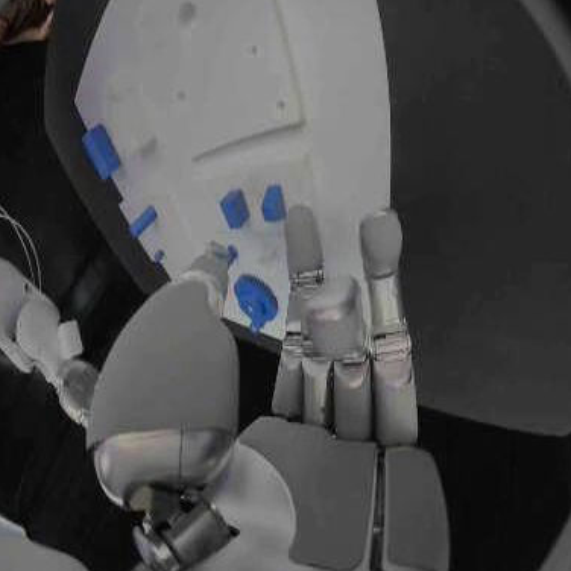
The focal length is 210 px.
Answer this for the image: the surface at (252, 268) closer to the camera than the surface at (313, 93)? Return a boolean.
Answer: false
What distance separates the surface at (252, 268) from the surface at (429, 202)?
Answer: 6.7 inches
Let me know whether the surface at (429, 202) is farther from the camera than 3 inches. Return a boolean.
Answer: true
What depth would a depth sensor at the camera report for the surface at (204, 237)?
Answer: 8.8 inches
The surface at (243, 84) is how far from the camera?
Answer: 4.0 inches
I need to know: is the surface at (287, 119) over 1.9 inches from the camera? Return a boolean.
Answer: true
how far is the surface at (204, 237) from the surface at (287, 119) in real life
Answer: 6.2 inches
